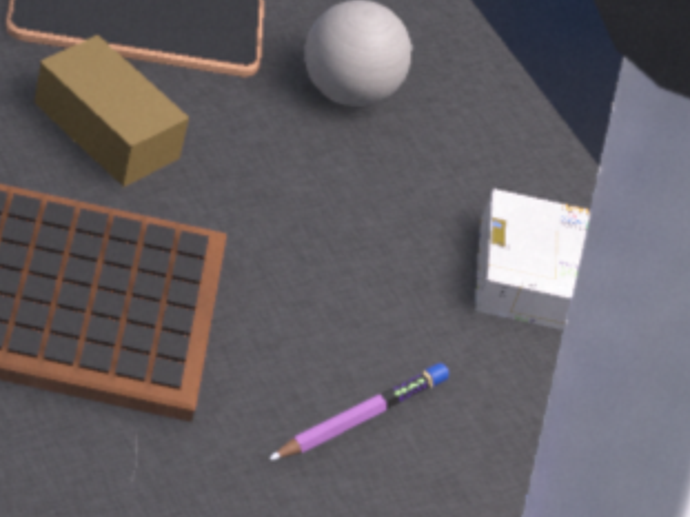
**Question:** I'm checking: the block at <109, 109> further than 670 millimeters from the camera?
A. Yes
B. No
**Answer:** A.

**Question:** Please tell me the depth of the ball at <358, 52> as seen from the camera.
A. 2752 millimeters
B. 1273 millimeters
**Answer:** B.

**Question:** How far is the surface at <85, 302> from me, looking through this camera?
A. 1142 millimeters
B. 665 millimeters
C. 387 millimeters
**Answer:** A.

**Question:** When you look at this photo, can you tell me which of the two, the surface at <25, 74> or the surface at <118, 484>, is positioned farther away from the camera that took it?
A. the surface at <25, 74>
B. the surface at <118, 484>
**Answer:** A.

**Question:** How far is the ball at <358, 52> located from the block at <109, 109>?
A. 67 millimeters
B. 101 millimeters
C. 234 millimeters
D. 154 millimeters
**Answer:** D.

